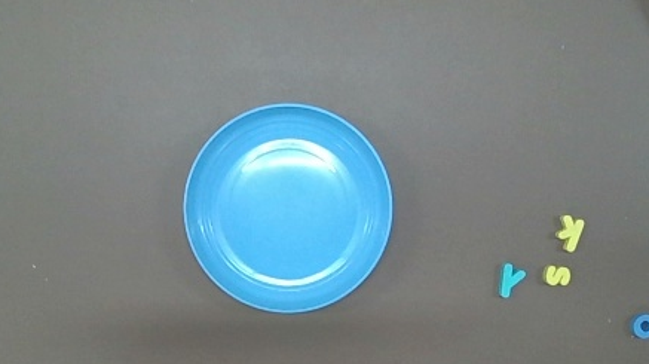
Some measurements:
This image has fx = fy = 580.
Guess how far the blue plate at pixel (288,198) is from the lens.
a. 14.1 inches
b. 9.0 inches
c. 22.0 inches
c.
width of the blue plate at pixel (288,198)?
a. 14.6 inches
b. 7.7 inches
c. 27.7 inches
b.
